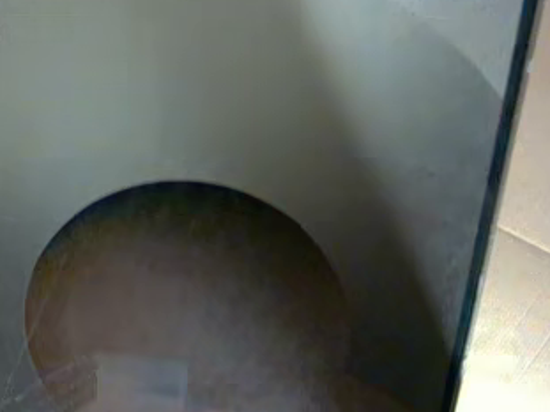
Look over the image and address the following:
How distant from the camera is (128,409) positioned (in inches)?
3.13

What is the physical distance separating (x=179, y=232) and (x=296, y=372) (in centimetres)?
2.6

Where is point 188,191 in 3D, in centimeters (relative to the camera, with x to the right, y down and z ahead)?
(-1.1, -0.2, 7.0)

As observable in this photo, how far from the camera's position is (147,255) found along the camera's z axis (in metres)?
0.07

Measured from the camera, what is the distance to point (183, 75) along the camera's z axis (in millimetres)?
65

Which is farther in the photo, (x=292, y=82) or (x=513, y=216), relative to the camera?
(x=513, y=216)

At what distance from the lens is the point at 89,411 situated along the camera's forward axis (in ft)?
0.26

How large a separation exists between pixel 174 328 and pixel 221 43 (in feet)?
0.12

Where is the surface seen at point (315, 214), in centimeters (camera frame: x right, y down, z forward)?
(0.5, 0.1, 7.2)

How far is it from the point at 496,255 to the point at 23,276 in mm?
946

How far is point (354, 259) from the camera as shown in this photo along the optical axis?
2.93 inches

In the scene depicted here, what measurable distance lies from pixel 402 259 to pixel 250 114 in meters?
0.03

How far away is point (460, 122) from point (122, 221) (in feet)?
0.14

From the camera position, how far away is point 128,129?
0.218 ft

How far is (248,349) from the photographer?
0.08m

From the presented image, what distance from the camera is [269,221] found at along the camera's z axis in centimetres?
7.2

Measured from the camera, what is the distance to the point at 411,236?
0.07 m

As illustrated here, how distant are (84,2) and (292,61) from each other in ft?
0.08

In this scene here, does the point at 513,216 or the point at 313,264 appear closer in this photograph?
the point at 313,264

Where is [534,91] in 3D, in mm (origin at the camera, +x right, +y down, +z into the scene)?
(367, -162, 896)
